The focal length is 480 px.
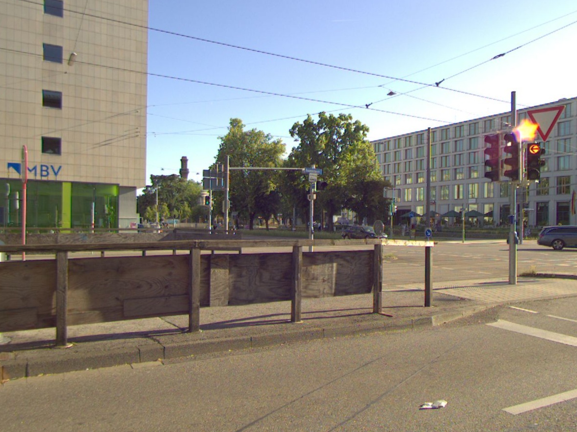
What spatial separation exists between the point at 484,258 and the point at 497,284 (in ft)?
30.2

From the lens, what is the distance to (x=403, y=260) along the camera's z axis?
57.6 ft

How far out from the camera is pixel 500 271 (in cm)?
1408

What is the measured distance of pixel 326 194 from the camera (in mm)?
62907

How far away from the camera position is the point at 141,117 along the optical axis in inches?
1542

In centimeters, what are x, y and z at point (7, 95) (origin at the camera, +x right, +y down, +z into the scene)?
(-1992, -821, 3459)

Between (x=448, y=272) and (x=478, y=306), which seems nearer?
(x=478, y=306)

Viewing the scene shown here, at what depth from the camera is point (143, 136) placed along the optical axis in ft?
129

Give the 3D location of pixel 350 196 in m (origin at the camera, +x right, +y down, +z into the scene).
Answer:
(7.80, -2.29, 60.96)

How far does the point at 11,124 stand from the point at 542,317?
121 feet

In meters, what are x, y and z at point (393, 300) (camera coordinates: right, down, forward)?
(1.77, 1.38, 8.16)

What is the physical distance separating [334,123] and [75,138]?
124ft

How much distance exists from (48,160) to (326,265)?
114 ft

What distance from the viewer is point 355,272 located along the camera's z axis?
278 inches

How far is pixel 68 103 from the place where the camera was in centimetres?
3657

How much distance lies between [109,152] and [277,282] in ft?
114

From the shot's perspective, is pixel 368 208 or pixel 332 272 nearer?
pixel 332 272

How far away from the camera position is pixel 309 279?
6.71 metres

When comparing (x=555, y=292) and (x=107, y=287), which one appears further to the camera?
(x=555, y=292)

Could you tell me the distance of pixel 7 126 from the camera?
34588 millimetres

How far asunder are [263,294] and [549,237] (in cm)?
2871

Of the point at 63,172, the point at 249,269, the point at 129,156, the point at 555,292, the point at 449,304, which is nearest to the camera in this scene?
the point at 249,269

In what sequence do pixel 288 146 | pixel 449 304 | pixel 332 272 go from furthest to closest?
1. pixel 288 146
2. pixel 449 304
3. pixel 332 272
